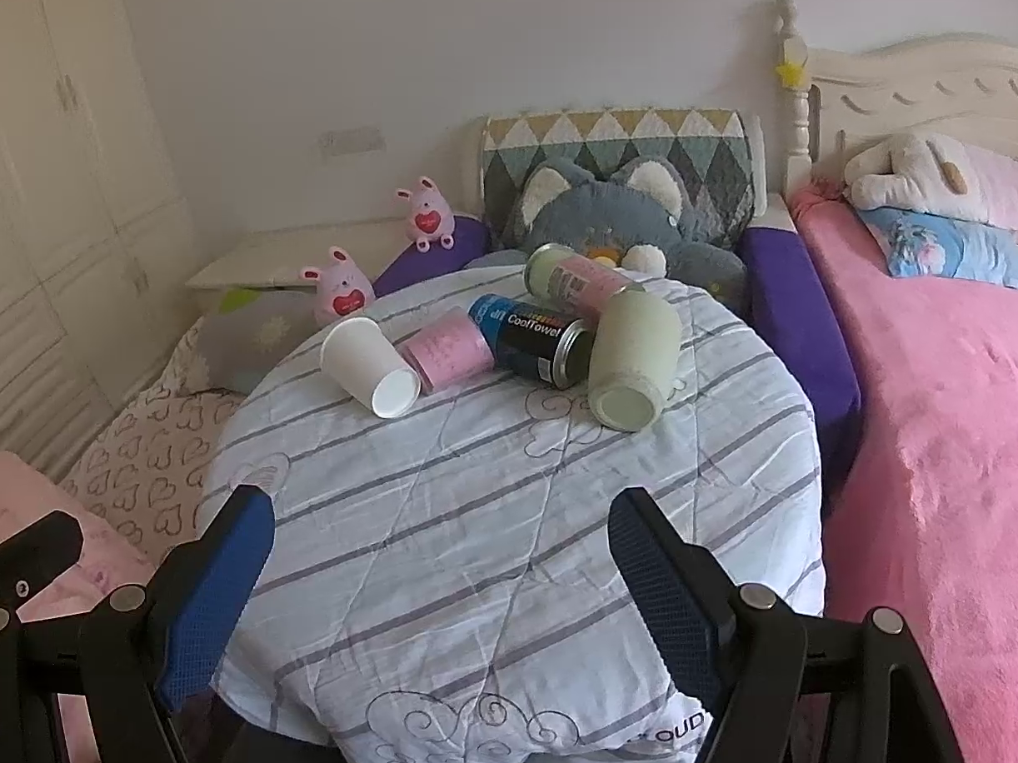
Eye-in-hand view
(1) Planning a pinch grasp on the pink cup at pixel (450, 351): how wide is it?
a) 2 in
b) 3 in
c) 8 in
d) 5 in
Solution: b
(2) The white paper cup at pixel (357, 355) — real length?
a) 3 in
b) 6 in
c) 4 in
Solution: c
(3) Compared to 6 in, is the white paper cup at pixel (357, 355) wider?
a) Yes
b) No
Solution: b
